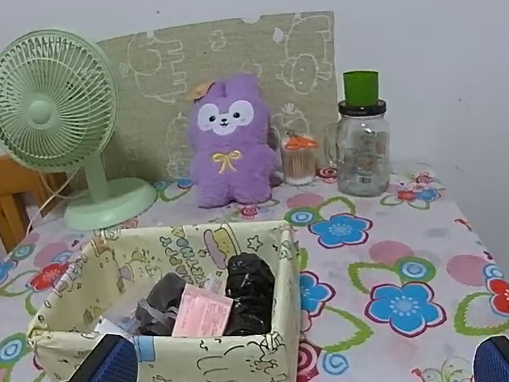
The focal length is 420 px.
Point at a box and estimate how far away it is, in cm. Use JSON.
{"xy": [231, 378], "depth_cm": 25.7}
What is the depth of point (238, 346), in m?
0.244
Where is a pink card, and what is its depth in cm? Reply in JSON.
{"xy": [205, 312], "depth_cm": 30.5}
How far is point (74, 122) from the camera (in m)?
0.496
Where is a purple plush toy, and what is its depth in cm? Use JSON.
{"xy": [234, 163], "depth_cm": 61.8}
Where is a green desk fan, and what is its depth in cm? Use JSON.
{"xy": [51, 93], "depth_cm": 46.5}
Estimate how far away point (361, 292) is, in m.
0.431
